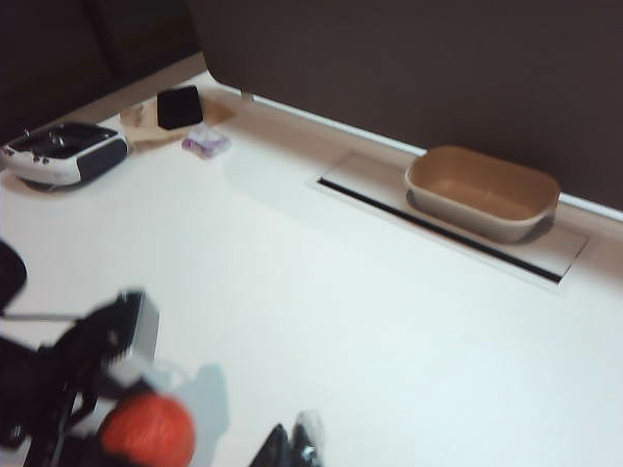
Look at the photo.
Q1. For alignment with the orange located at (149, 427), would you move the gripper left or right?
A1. Pretty sure it's left.

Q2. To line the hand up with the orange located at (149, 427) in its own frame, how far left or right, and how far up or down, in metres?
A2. You'd move 0.137 m left and 0.222 m down.

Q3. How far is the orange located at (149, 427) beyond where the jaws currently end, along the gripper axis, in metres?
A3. The orange located at (149, 427) is 0.171 m ahead.

